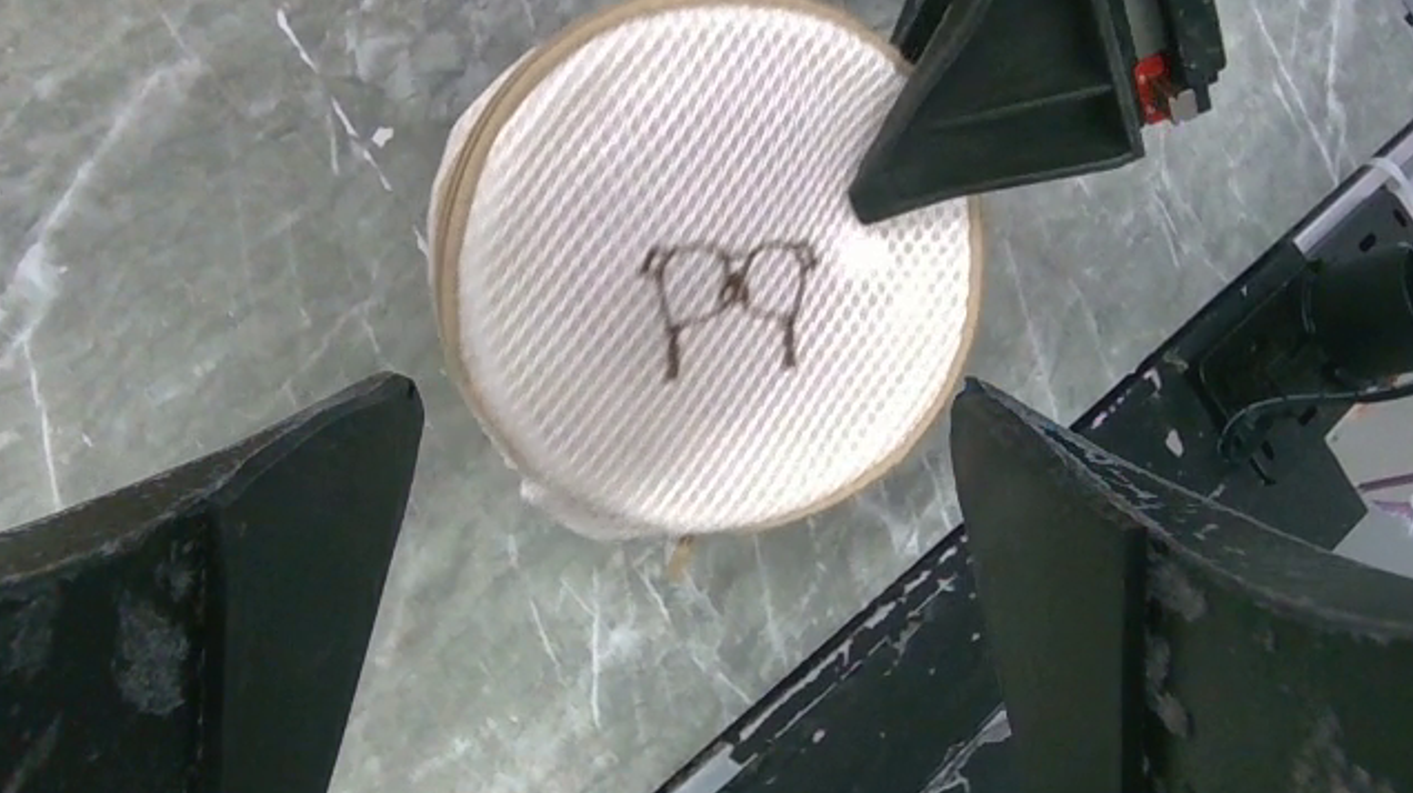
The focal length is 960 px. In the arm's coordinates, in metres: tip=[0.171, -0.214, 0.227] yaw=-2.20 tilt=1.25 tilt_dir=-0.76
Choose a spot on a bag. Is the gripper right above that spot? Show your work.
Bag: pixel (716, 187)
Where the gripper would land: (532, 491)
Offset right in the image ≈ 0.038 m
Offset up in the image ≈ 0.080 m
Image right, in the arm's axes = (cos(yaw), sin(yaw)) = (cos(-2.20), sin(-2.20)) = (-0.589, -0.808)
Image up, in the arm's axes = (-sin(yaw), cos(yaw)) = (0.808, -0.589)
Move = offset right · image right + offset up · image up = 0.038 · (-0.589, -0.808) + 0.080 · (0.808, -0.589) = (0.042, -0.078) m
Goal = tip + move = (0.171, -0.214) + (0.042, -0.078) = (0.213, -0.292) m
Length of the move = √(0.042² + (-0.078)²) = 0.089 m
Lined up (within 0.02 m)? 0.089 ≥ 0.02, so no
